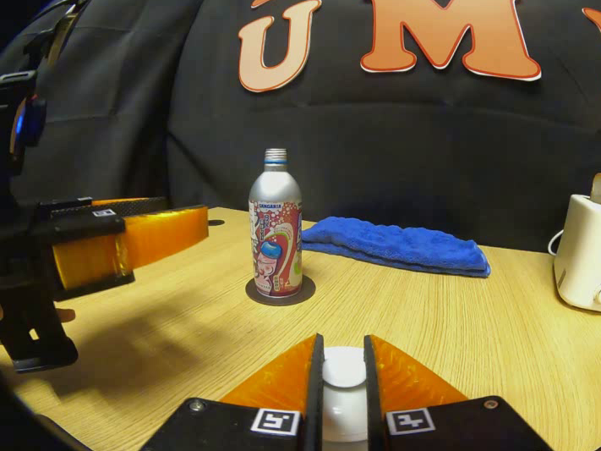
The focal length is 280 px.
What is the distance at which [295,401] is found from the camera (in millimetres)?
84

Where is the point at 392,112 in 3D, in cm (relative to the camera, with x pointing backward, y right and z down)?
(-52.2, 19.6, -28.3)

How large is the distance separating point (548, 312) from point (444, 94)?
1.649ft

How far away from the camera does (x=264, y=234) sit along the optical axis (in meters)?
0.325

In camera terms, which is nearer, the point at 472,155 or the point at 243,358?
the point at 243,358

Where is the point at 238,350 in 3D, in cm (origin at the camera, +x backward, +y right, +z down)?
(-25.3, -7.0, 14.8)

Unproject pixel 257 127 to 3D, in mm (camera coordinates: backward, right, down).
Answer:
(-762, -138, -333)

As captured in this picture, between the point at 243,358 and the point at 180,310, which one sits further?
the point at 180,310

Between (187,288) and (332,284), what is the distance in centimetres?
22.8

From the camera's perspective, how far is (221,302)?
0.350 m

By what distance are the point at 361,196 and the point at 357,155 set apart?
0.114 m

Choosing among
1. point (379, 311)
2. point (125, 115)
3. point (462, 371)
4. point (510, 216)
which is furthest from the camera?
point (125, 115)

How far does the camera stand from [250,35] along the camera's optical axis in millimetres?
704

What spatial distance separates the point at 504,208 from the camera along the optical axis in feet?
1.466

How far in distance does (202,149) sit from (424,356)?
3.305ft

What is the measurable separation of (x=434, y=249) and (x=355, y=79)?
1.545ft

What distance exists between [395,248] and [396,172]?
211mm

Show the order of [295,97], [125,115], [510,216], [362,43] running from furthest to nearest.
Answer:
[125,115] > [295,97] > [362,43] > [510,216]

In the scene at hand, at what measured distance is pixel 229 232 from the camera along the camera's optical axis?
0.668m

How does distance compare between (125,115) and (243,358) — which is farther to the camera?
(125,115)

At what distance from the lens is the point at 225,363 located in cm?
23.1

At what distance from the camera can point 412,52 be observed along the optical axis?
0.444 meters

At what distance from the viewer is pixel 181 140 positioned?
3.355ft
